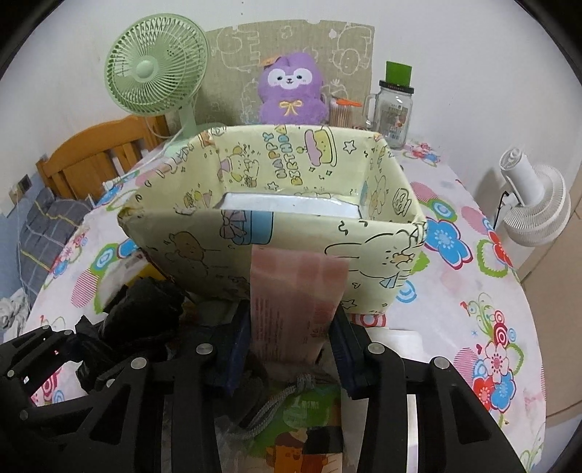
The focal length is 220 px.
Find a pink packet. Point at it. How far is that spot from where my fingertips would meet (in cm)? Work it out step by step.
Where the fingertips would meet: pixel (291, 310), depth ≈ 12.9 cm
Pink packet: pixel (295, 291), depth ≈ 9.6 cm
Ahead = object depth - fingertip depth = 9.6 - 12.9 = -3.3 cm
Right of the fingertips ≈ 0.1 cm
Down from the fingertips ≈ -1.8 cm
Straight-line distance = √(ahead² + right² + down²) = √((-3.3)² + 0.1² + (-1.8)²) = 3.8 cm
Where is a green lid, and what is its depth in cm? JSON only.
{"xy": [399, 73], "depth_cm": 28.3}
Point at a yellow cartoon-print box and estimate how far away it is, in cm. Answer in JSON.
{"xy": [204, 240], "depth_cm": 11.8}
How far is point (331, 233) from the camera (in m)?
0.106
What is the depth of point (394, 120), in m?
0.349
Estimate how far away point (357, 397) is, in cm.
6.6
